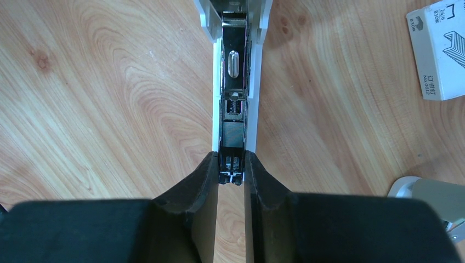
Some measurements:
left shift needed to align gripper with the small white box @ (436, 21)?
no

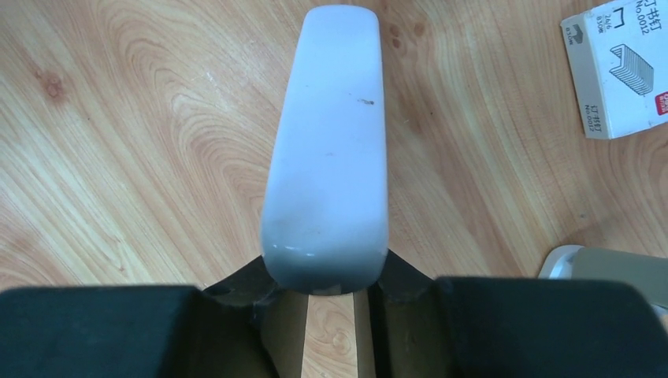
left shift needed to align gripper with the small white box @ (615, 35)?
no

